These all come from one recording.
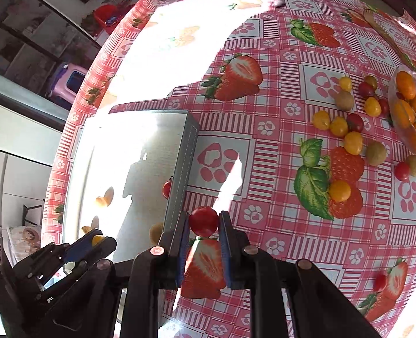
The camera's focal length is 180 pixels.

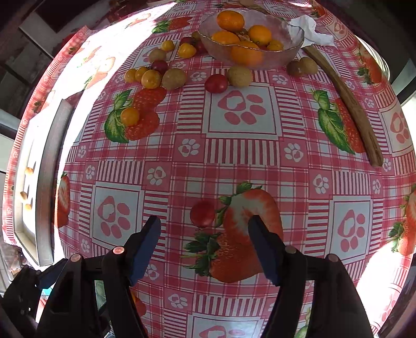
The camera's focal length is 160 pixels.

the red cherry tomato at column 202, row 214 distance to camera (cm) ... 12.2
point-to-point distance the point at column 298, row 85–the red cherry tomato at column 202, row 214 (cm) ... 17.7
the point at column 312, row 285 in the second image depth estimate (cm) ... 10.2
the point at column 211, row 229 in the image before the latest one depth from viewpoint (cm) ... 11.6
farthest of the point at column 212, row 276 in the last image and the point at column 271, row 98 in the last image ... point at column 271, row 98 in the last image
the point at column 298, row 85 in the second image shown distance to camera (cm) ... 14.2
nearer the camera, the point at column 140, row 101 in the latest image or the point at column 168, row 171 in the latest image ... point at column 168, row 171 in the latest image
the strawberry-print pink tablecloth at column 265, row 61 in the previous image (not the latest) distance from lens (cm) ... 20.5
